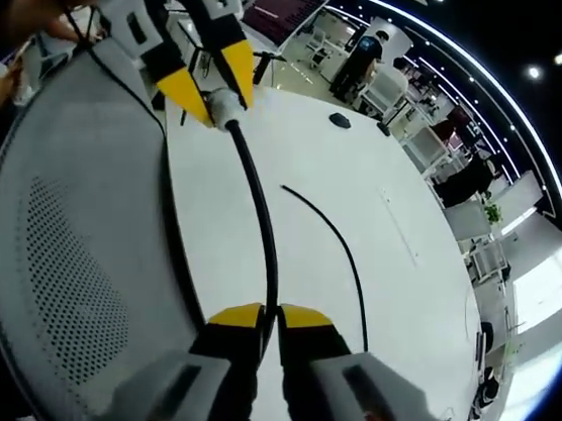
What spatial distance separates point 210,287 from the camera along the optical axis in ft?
0.873

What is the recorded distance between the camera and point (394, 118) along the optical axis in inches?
120.70

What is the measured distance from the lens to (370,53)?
7.840ft

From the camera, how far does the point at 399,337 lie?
0.362 m

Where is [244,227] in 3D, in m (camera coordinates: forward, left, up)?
(0.339, 0.059, -0.028)

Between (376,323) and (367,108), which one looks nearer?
(376,323)

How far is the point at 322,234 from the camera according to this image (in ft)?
1.346

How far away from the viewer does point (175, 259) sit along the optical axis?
0.269m

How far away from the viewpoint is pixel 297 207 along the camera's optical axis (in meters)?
0.417

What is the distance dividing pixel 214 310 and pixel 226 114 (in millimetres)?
240

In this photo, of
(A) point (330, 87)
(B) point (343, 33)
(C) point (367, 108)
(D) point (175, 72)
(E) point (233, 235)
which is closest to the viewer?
(D) point (175, 72)

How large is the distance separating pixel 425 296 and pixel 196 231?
61.0 cm

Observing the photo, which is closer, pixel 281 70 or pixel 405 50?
pixel 281 70

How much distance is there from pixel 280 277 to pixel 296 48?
204.62 inches

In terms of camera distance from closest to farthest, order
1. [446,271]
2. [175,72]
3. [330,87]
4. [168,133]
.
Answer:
[175,72]
[168,133]
[446,271]
[330,87]

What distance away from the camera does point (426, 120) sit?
12.830ft

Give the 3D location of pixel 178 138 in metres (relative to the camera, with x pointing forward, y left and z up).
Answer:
(0.369, 0.201, 0.142)

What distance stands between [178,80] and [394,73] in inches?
122.46

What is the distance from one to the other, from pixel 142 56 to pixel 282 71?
3489 mm

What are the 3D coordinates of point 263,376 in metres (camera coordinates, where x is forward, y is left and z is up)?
(0.227, 0.022, -0.228)

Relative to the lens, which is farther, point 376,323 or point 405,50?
point 405,50

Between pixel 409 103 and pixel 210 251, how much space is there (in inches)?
150.06

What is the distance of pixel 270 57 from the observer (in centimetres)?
49.6
